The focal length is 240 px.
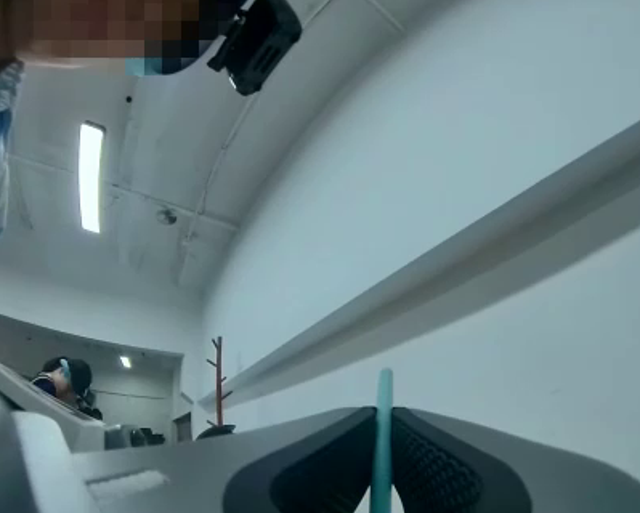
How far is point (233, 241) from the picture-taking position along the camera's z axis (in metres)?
3.020

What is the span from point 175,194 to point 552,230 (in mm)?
3239

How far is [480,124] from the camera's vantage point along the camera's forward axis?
0.550m

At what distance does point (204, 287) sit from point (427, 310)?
4.163 m

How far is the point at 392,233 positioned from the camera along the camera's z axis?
714mm

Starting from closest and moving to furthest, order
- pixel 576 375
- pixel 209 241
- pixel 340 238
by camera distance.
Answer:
pixel 576 375, pixel 340 238, pixel 209 241

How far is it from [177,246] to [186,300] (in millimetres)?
1076

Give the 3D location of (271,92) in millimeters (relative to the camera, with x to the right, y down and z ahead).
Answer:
(-419, -1267, 1781)

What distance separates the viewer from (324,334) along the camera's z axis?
3.424 ft

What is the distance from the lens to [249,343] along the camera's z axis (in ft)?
4.974

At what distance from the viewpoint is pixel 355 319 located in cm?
92.2

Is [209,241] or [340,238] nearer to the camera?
[340,238]

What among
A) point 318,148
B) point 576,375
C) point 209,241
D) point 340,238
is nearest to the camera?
point 576,375

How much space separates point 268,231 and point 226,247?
172.4cm

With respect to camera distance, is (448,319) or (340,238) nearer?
(448,319)

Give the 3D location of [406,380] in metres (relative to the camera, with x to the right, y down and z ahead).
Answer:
(0.260, 0.391, 0.661)

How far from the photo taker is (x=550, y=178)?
14.33 inches

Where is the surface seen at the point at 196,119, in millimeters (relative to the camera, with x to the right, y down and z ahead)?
(-1146, -1230, 2071)

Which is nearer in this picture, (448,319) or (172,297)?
(448,319)

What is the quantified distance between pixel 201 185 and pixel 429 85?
2493 mm

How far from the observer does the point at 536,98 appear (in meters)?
0.417

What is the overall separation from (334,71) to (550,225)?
6.010 ft

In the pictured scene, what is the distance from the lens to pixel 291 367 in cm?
129.9
